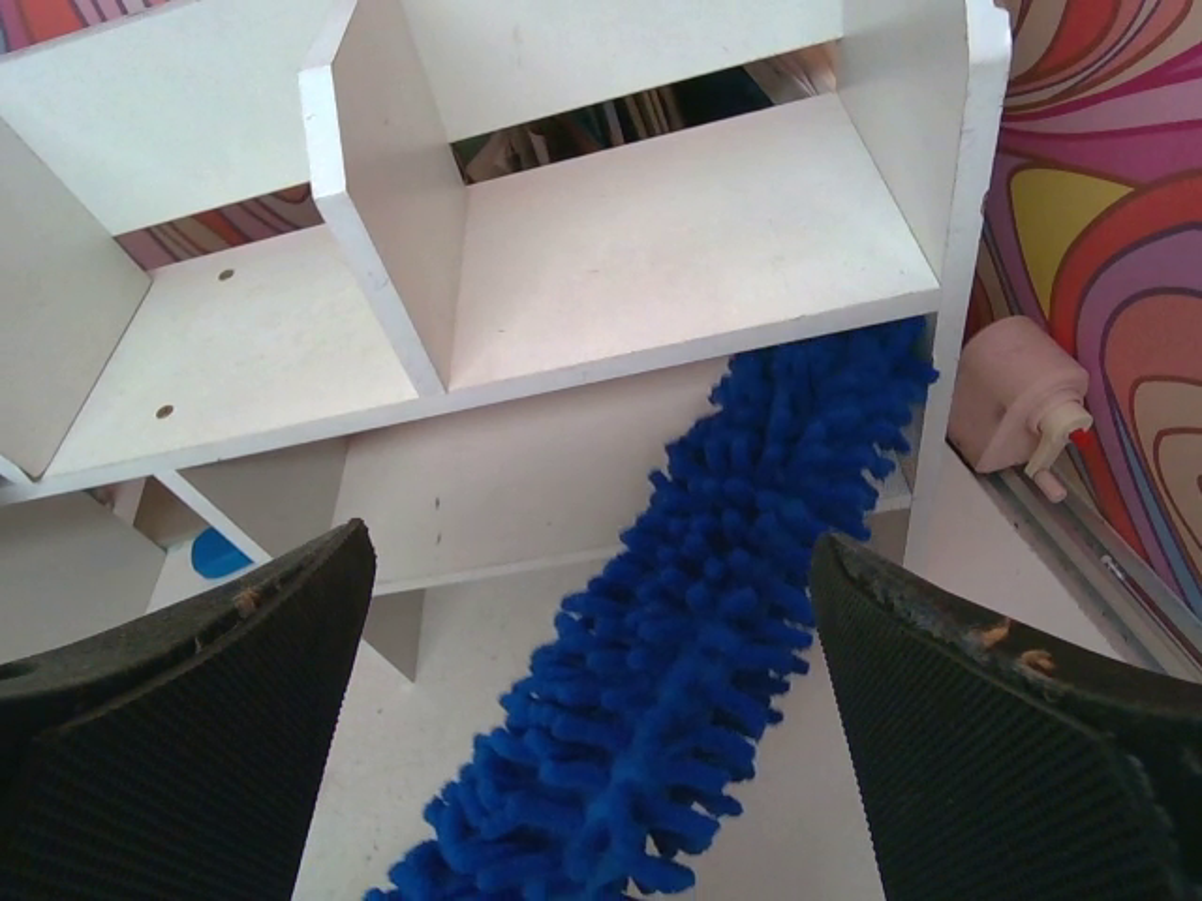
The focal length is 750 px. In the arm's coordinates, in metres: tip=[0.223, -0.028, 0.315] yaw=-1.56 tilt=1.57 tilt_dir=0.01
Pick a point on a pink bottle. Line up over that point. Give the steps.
Pink bottle: pixel (1020, 389)
Where the gripper would land: (675, 720)
Gap right in the picture ≈ 0.198 m
Gap up in the picture ≈ 0.234 m
Picture right, in the arm's axes = (cos(yaw), sin(yaw)) = (cos(-1.56), sin(-1.56)) = (0.011, -1.000)
Picture up, in the arm's axes = (-sin(yaw), cos(yaw)) = (1.000, 0.011)
Move = gap right · picture right + gap up · picture up = 0.198 · (0.011, -1.000) + 0.234 · (1.000, 0.011) = (0.236, -0.195) m
Goal = tip + move = (0.223, -0.028) + (0.236, -0.195) = (0.459, -0.223) m
Distance to move = √(0.236² + (-0.195)²) = 0.306 m
Lined up already (within 0.02 m)? 0.306 ≥ 0.02, so no
